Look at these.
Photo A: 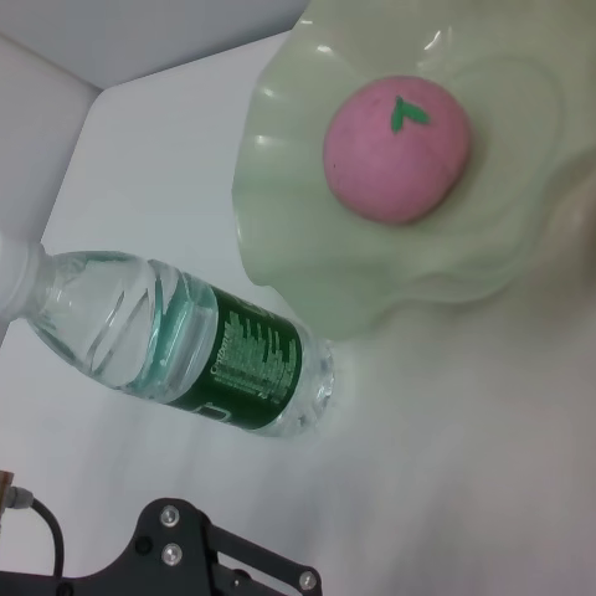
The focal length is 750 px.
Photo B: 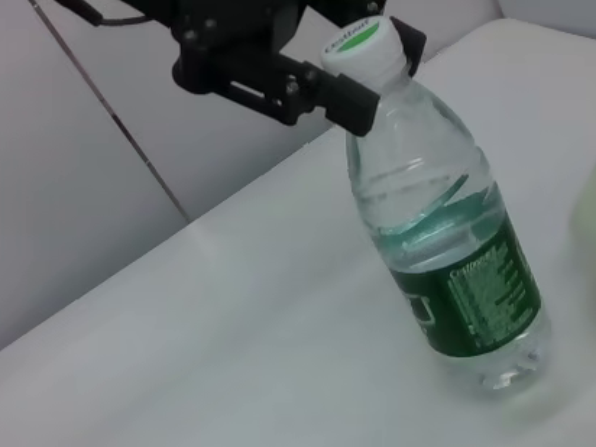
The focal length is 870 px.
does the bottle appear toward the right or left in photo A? left
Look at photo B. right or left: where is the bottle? right
